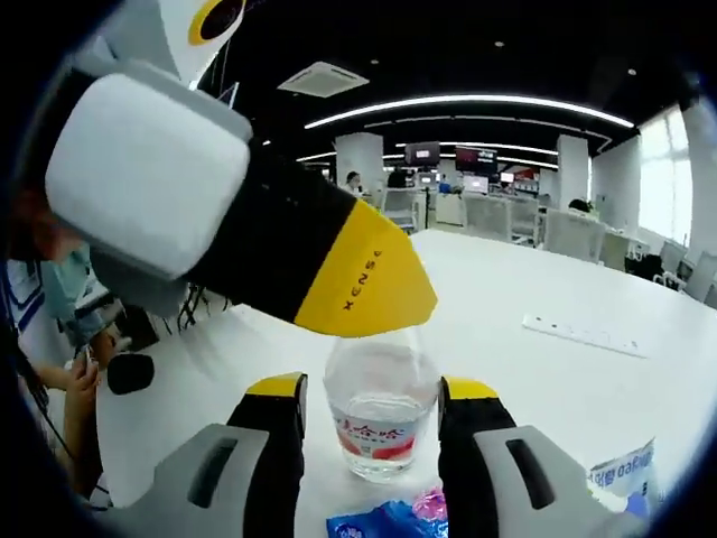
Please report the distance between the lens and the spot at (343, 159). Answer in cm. ~521.3 cm
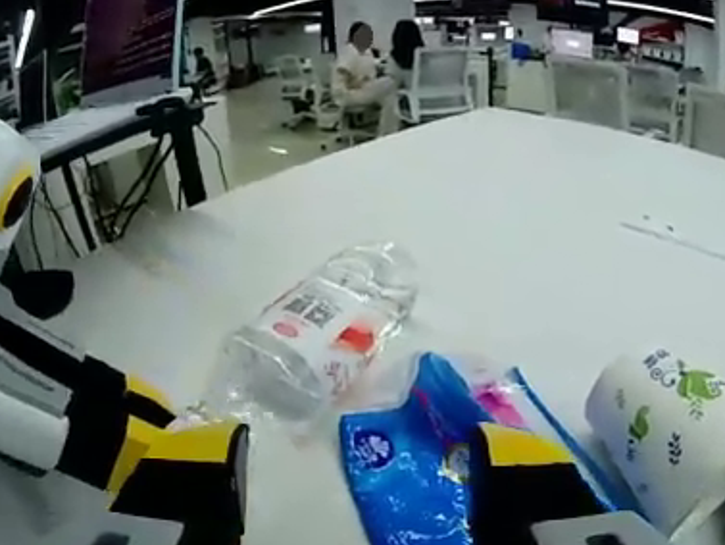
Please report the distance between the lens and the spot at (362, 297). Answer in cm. ~21.3 cm
